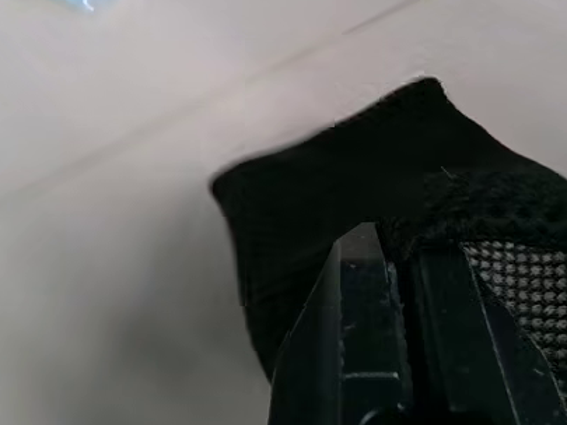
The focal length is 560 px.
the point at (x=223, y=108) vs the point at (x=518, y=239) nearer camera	the point at (x=518, y=239)
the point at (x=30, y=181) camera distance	220 mm
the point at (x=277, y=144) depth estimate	231 mm
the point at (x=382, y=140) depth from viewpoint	218 mm
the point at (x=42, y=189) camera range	218 mm
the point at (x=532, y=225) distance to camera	78 mm
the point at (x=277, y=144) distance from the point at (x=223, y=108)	32 mm
